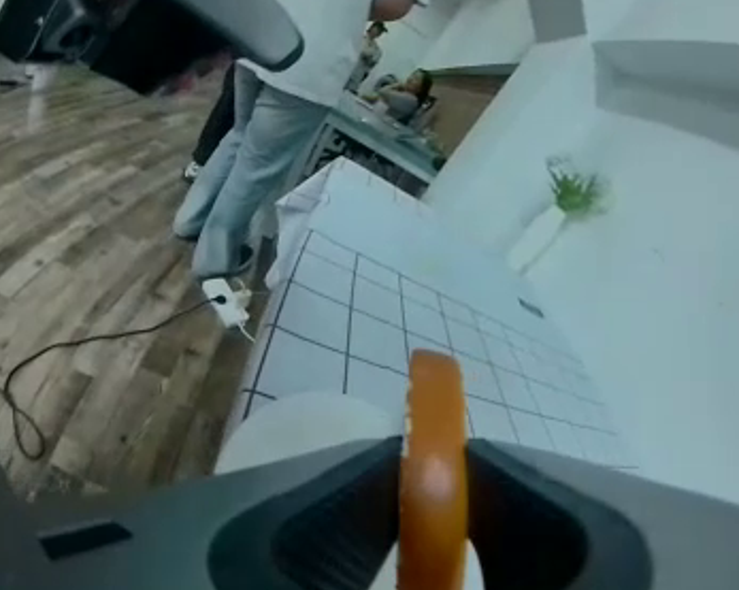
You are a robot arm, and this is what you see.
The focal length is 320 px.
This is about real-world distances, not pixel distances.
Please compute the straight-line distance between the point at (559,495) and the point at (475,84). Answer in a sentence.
It comes to 109.9 in.
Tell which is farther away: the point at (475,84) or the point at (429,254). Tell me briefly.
the point at (475,84)
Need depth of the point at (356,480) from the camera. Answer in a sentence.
The depth is 3.3 in.
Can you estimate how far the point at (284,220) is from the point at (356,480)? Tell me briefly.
About 33.1 in, straight-line.
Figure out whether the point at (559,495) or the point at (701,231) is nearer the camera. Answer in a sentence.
The point at (559,495) is nearer.
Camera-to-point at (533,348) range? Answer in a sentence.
Its depth is about 20.4 in.
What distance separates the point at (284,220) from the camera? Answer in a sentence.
That's 33.7 in.
